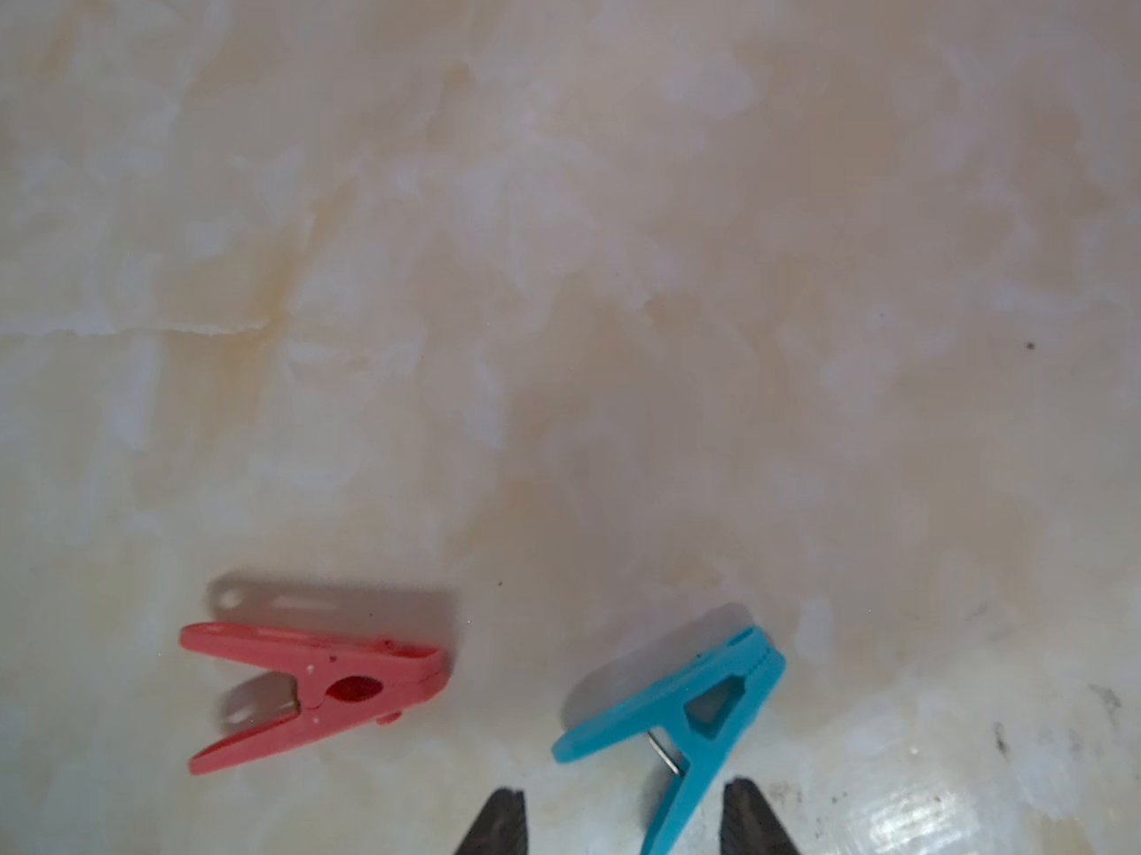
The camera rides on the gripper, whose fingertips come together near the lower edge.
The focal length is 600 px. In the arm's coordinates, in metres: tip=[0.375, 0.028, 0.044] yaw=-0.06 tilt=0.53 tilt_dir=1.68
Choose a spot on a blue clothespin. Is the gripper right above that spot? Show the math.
Blue clothespin: pixel (678, 725)
Going straight down, the gripper lands at: (647, 743)
Error right in the image ≈ 0.007 m
Error up in the image ≈ 0.006 m
Image right, in the arm's axes = (cos(yaw), sin(yaw)) = (cos(-0.06), sin(-0.06)) = (0.998, -0.060)
Image up, in the arm's axes = (-sin(yaw), cos(yaw)) = (0.060, 0.998)
Move = error right * image right + error up * image up = 0.007 * (0.998, -0.060) + 0.006 * (0.060, 0.998) = (0.007, 0.006) m
New position = tip + move = (0.375, 0.028) + (0.007, 0.006) = (0.382, 0.034) m
Distance to move = sqrt(0.007^2 + 0.006^2) = 0.009 m
Lined up (within 0.02 m)? 0.009 < 0.02, so yes
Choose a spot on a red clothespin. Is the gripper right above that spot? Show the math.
Red clothespin: pixel (318, 687)
Going straight down, the gripper lands at: (647, 743)
Error right in the image ≈ -0.069 m
Error up in the image ≈ 0.012 m
Image right, in the arm's axes = (cos(yaw), sin(yaw)) = (cos(-0.06), sin(-0.06)) = (0.998, -0.060)
Image up, in the arm's axes = (-sin(yaw), cos(yaw)) = (0.060, 0.998)
Move = error right * image right + error up * image up = -0.069 * (0.998, -0.060) + 0.012 * (0.060, 0.998) = (-0.068, 0.016) m
New position = tip + move = (0.375, 0.028) + (-0.068, 0.016) = (0.307, 0.044) m
Distance to move = sqrt((-0.068)^2 + 0.016^2) = 0.070 m
Lined up (within 0.02 m)? 0.070 >= 0.02, so no
